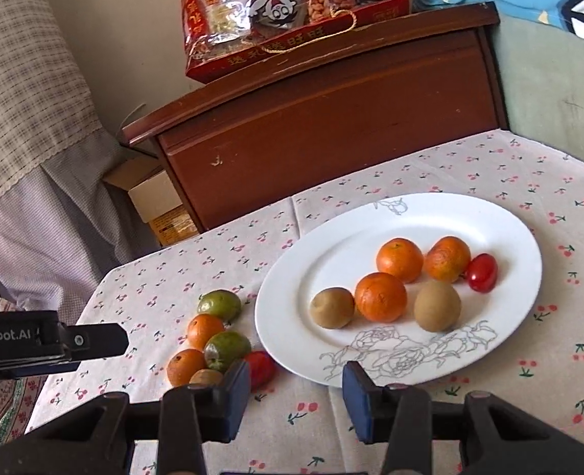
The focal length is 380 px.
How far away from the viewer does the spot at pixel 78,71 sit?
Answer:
66.9 centimeters.
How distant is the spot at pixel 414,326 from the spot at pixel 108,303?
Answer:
35.9 centimeters.
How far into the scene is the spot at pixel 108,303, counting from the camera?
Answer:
41.8 centimeters.
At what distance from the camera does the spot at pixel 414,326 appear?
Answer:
21.7 centimeters.
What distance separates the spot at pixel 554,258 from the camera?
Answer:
21.7 centimeters.
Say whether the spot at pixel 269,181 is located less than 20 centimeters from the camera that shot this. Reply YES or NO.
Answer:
NO.
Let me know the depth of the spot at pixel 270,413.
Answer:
20.4 centimeters.
